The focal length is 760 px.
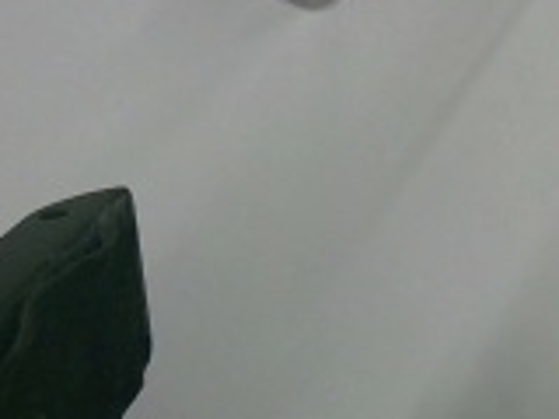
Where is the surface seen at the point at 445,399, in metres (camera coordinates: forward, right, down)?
(0.155, 0.035, 0.040)

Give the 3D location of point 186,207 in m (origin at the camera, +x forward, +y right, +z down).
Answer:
(0.188, -0.021, 0.000)

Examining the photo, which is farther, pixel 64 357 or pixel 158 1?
pixel 158 1

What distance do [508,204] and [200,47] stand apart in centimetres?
9.5

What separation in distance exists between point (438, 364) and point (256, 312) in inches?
1.65

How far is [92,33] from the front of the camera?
0.731 feet

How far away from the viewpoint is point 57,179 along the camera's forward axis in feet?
0.65

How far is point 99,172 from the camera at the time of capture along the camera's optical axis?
0.643 feet

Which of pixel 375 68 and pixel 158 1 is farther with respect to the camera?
pixel 158 1

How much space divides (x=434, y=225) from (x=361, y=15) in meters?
0.07

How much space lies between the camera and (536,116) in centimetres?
19.2

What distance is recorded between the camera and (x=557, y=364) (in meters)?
0.16

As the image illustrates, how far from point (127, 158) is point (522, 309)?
103mm

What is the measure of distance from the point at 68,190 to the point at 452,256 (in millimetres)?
94

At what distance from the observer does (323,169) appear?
190 mm

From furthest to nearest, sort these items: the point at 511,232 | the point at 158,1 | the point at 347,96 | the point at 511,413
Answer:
the point at 158,1, the point at 347,96, the point at 511,232, the point at 511,413

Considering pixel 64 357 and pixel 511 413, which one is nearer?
pixel 64 357

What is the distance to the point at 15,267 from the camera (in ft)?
0.27

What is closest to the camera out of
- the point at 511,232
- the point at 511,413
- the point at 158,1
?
the point at 511,413

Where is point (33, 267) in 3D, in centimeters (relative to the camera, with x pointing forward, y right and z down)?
(8.1, -2.4, 0.6)

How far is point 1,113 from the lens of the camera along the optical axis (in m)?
0.21

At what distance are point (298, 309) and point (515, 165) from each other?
0.07 metres

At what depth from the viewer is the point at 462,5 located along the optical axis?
216mm
